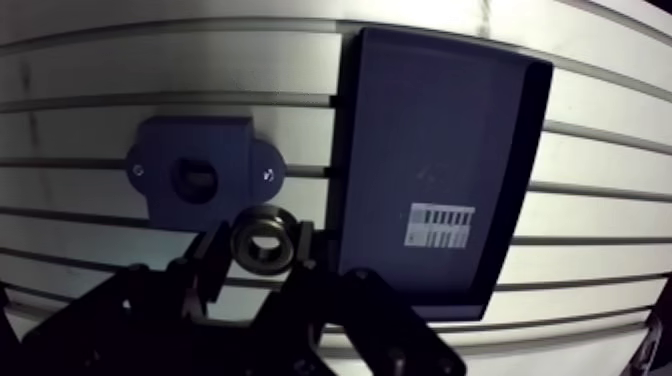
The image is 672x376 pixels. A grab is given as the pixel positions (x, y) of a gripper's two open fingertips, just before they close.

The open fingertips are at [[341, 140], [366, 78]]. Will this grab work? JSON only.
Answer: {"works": false, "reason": "too_narrow"}

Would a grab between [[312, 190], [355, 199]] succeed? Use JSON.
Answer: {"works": false, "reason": "off_balance"}

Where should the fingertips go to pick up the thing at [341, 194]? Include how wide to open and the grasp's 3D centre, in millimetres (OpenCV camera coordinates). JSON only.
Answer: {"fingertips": [[328, 123], [373, 133]], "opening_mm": 30, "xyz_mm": [12, -44, 242]}

